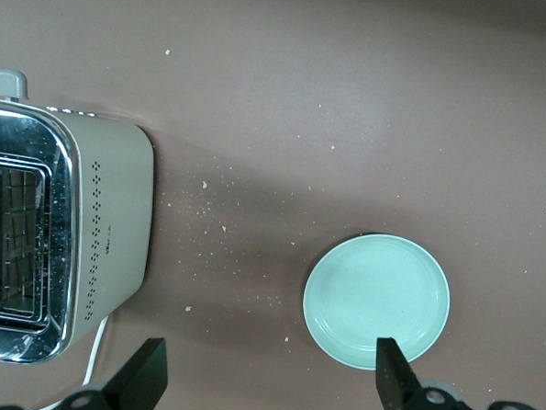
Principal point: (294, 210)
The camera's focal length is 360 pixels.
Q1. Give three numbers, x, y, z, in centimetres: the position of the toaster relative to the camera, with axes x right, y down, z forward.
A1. (-19.4, -3.7, 31.4)

